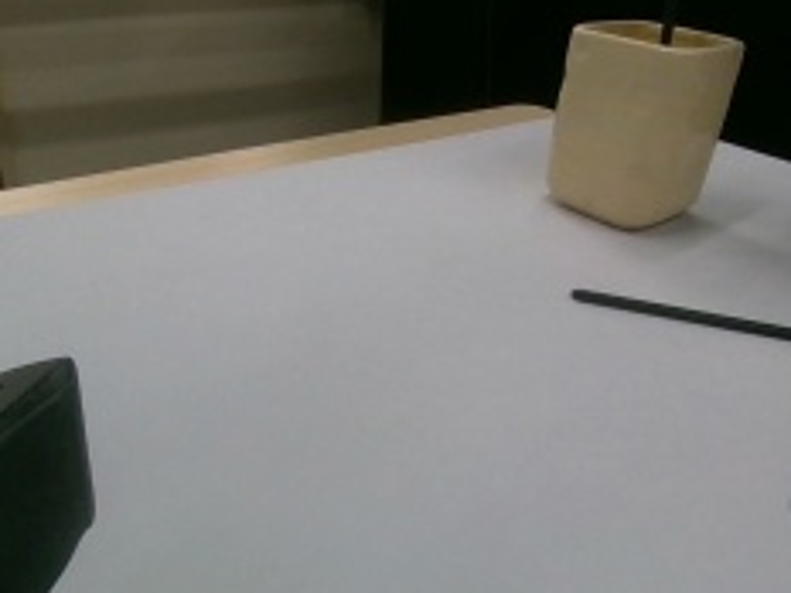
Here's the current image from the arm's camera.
- the cup located at <646, 90> distance to camera: 42 centimetres
- grip width for the cup located at <646, 90>: 10 centimetres
